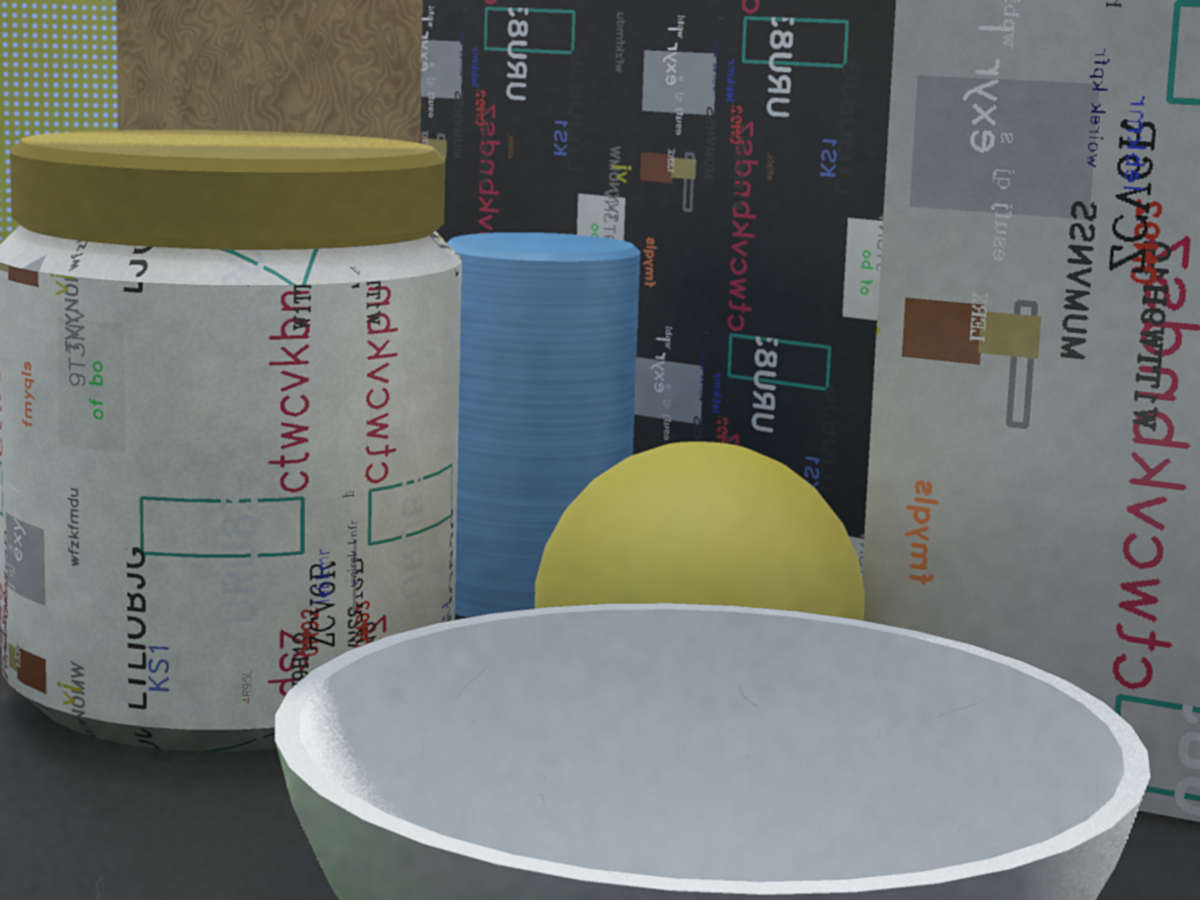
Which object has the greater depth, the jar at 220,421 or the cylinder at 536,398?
The cylinder.
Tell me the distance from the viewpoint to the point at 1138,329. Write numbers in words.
Thirty-five centimetres.
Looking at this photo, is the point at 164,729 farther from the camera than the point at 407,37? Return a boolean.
False
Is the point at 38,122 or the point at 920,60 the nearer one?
The point at 920,60.
